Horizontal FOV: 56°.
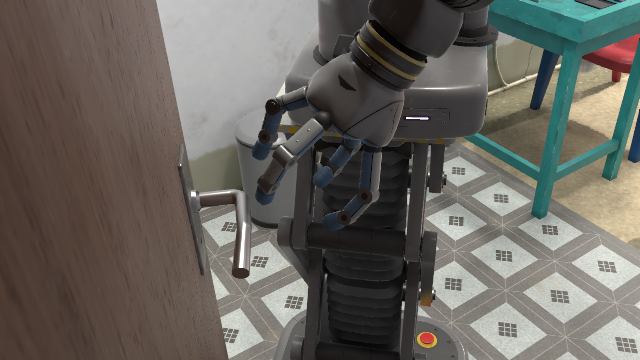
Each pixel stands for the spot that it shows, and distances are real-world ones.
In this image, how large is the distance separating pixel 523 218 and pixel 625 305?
46.8cm

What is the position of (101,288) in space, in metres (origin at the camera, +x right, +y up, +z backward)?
(-0.107, -0.053, -0.297)

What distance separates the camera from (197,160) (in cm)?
220.4

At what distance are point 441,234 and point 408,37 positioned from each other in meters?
1.748

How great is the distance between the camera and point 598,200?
224.9 cm

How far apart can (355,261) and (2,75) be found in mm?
913

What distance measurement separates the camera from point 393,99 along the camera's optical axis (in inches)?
18.98

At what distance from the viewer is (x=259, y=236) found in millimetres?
2166

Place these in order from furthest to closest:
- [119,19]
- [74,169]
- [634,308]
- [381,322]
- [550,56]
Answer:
[550,56], [634,308], [381,322], [119,19], [74,169]

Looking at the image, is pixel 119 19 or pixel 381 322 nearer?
pixel 119 19

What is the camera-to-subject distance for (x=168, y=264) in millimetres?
486

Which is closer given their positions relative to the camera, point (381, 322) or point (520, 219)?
point (381, 322)

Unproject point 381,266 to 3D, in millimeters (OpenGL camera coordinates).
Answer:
(110, -154, -1079)

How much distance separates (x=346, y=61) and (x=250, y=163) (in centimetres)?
159.6

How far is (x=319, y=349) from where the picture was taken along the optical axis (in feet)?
3.819

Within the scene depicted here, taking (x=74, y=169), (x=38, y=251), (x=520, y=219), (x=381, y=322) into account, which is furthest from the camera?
(x=520, y=219)

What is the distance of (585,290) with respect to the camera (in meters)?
1.886

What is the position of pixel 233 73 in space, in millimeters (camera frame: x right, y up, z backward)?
(-302, 372, -2116)

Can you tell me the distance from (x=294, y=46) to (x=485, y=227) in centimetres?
94.5

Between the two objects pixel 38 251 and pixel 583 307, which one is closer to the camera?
pixel 38 251

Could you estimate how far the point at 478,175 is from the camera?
2.412 meters

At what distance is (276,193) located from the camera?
2.106 meters

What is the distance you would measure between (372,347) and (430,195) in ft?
3.889
